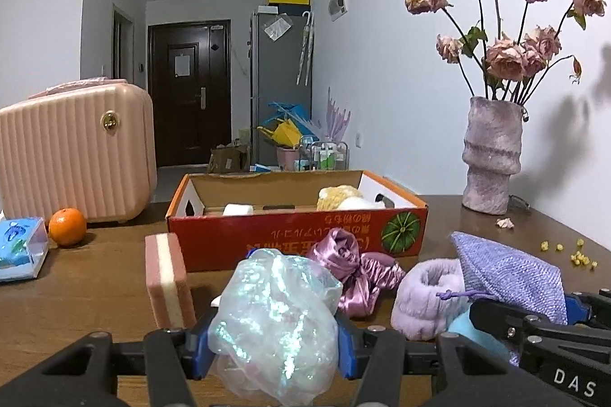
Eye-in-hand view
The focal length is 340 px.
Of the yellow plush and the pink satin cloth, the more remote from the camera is the yellow plush.
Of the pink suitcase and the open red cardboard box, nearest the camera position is the open red cardboard box.
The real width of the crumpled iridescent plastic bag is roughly 44 millimeters.
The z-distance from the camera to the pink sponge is 242 millimeters.
